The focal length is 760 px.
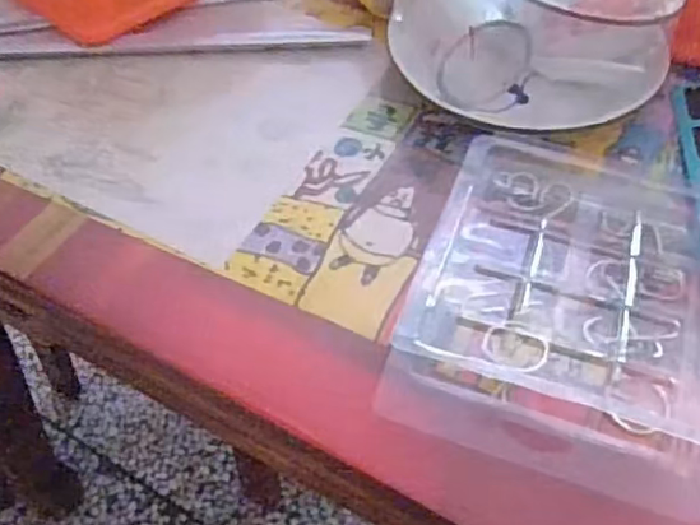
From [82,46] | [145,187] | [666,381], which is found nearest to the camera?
[666,381]

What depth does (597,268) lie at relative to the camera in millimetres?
380

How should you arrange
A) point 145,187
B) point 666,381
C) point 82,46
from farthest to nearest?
point 82,46 → point 145,187 → point 666,381

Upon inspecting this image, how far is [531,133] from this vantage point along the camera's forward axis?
1.473 feet

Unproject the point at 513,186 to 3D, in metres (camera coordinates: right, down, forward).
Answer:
(0.082, -0.037, 0.407)

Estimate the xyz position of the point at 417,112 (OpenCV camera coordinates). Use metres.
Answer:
(0.037, -0.087, 0.465)

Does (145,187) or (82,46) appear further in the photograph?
(82,46)

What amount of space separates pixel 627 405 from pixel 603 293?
0.061 meters

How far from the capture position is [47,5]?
490 millimetres

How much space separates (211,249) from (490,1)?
0.204m

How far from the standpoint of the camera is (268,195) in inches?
16.31

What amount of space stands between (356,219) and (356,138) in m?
0.061

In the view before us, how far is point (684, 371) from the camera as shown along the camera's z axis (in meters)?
0.348

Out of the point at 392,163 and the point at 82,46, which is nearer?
the point at 392,163

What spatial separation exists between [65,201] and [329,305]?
0.157 meters

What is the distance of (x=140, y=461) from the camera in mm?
1079

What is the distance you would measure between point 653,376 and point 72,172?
0.313 metres

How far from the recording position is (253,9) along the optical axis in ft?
1.729

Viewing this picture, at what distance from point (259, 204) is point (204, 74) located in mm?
122

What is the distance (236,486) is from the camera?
1055 millimetres

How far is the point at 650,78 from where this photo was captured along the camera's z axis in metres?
0.444

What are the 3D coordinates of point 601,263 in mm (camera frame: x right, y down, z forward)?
(119, 2, 382)
